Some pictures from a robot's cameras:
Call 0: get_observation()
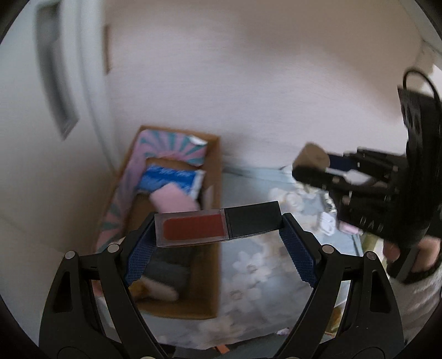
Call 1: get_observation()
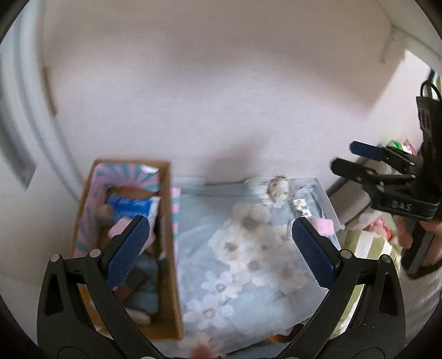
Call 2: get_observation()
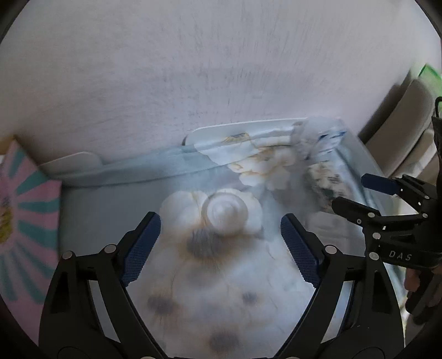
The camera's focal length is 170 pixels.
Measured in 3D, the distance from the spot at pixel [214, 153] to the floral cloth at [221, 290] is 150 mm.
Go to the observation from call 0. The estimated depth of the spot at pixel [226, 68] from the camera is 248 mm.
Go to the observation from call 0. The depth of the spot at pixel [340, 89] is 234 mm.
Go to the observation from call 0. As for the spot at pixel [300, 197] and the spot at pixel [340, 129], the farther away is the spot at pixel [300, 197].
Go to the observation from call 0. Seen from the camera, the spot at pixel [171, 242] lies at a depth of 94 mm.
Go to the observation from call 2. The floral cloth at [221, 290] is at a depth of 135 mm.
